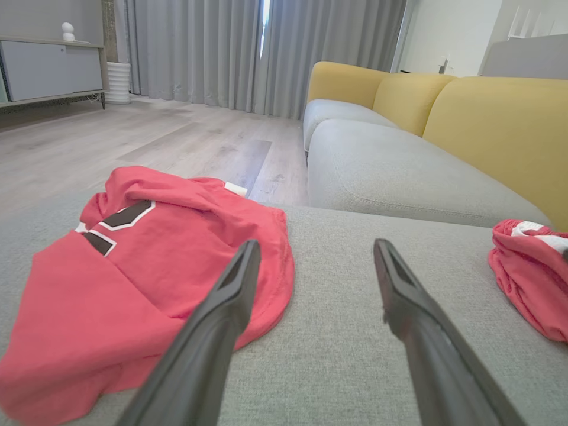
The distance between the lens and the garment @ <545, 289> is 0.2 m.
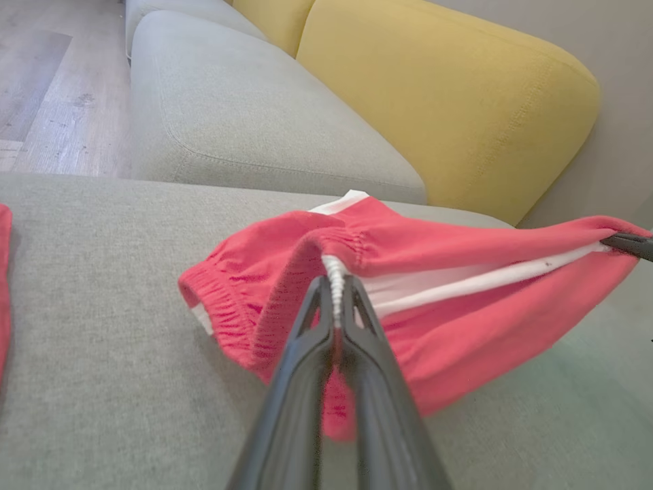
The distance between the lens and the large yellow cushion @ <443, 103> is 0.8 m.
